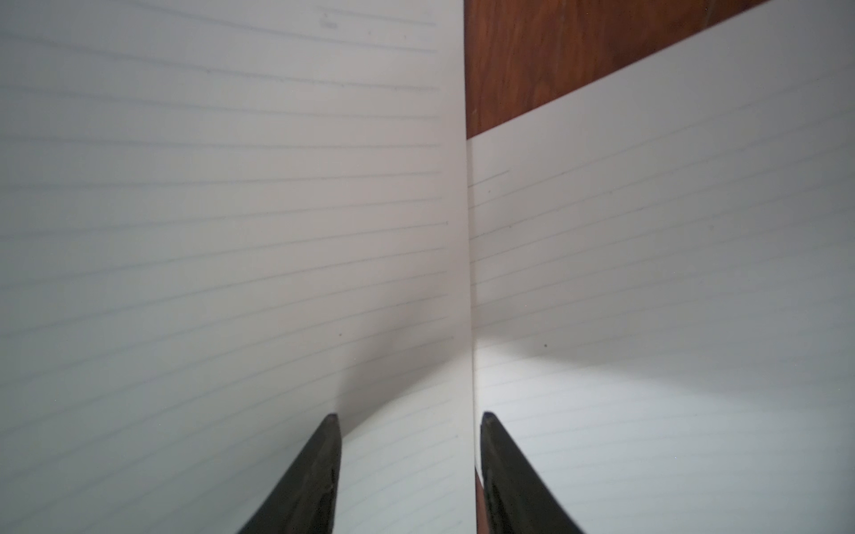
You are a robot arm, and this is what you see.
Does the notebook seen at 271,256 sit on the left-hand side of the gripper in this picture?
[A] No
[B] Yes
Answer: B
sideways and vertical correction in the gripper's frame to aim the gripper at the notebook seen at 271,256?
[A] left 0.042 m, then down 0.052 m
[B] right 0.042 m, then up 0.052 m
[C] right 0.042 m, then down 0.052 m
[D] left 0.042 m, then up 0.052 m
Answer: D
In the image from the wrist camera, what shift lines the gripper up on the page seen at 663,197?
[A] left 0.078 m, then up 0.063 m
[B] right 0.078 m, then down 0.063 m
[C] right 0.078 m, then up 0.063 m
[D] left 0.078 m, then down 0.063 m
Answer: C
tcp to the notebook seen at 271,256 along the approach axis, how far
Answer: 0.014 m
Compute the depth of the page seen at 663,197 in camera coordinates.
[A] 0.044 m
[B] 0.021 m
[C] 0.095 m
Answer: C
